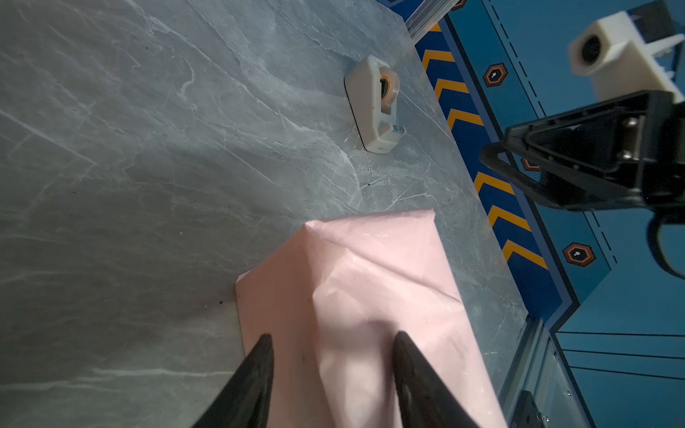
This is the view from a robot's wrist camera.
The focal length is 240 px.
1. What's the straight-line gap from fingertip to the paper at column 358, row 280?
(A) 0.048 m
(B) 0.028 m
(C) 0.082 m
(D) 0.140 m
B
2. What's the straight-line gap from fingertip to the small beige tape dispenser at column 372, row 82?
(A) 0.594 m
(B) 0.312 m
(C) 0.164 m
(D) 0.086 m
B
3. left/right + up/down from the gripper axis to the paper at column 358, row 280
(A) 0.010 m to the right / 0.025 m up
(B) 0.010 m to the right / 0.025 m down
A
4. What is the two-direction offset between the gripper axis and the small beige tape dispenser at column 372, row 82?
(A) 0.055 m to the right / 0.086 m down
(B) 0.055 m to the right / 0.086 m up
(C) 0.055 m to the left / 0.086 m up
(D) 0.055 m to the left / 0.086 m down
B
